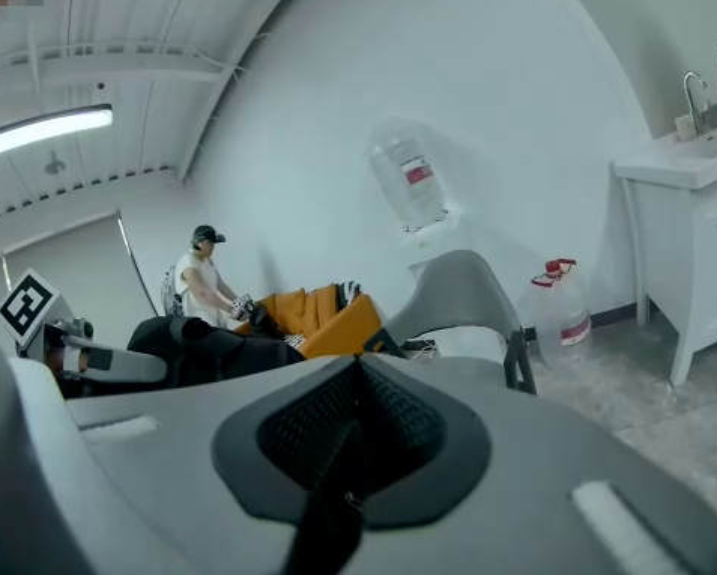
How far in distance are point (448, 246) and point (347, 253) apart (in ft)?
2.614

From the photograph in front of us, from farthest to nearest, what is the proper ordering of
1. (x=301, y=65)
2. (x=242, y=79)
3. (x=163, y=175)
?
(x=163, y=175) → (x=242, y=79) → (x=301, y=65)

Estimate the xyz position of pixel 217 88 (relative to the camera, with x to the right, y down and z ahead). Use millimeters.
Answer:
(-1255, -1650, 1309)

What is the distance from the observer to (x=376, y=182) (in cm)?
118.6

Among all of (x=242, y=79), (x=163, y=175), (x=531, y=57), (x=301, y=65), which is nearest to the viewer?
(x=531, y=57)

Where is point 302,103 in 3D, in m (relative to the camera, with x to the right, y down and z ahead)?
(-0.379, -1.193, 1.173)

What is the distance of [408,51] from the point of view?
2.426 feet

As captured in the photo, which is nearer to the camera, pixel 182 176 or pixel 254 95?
pixel 254 95

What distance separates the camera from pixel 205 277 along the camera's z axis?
1589mm

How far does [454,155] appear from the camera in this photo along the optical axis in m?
0.910

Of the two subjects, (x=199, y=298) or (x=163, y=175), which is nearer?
(x=199, y=298)

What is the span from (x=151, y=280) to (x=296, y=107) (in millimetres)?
2542

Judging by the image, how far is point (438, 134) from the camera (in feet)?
2.948

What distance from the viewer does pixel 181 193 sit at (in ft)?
7.928

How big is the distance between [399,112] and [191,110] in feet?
7.214

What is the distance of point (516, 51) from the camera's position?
523mm

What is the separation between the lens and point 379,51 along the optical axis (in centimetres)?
79.9

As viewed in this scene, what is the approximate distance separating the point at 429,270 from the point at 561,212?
68.4cm

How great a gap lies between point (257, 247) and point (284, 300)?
0.635 metres

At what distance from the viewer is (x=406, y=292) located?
1.417 meters

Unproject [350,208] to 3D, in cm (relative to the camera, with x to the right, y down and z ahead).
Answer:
(-4.8, -48.9, 135.6)

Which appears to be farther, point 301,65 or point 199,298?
point 199,298

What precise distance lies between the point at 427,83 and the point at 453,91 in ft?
0.443
